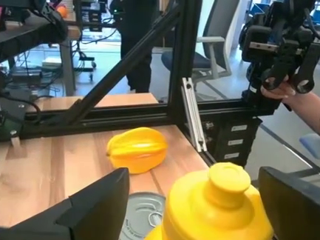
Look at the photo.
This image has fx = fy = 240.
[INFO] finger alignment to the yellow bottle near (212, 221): right by 0.2 inches and down by 0.3 inches
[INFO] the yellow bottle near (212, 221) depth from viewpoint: 3.7 inches
